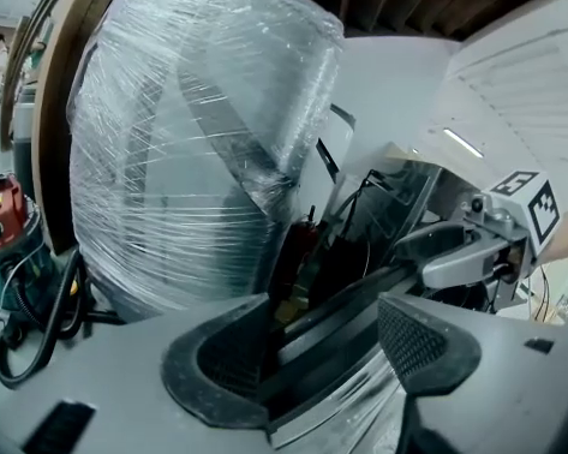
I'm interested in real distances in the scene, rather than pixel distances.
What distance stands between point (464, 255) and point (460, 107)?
3.712m

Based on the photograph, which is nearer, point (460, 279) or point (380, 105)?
point (460, 279)

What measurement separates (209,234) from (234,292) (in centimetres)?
16.6

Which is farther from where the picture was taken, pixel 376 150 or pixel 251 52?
pixel 376 150

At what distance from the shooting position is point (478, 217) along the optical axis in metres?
0.142

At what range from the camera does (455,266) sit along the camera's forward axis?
116mm

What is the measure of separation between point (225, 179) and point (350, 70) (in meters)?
1.586

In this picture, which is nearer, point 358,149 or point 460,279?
point 460,279

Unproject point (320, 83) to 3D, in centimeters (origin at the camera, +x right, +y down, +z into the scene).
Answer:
(6.6, -31.2, 31.9)

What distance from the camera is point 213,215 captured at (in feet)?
1.154

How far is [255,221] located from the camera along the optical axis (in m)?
0.379

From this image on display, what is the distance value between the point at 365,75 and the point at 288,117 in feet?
4.839

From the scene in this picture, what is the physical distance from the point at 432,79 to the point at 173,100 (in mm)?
2121

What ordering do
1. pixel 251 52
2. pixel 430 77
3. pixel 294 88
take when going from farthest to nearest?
pixel 430 77 → pixel 294 88 → pixel 251 52

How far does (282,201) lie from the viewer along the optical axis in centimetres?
41.4

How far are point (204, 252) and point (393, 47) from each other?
2.025 m

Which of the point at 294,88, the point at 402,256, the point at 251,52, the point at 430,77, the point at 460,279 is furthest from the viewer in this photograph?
the point at 430,77

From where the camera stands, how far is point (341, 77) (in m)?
1.164

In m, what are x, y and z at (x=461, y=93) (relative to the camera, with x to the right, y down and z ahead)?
(2.355, -1.840, 1.332)

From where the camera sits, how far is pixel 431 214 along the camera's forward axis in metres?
0.289

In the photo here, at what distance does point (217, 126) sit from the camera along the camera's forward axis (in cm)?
28.7

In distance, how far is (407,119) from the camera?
1.255m

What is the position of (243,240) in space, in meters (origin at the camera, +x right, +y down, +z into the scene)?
(-0.086, 0.030, 0.389)
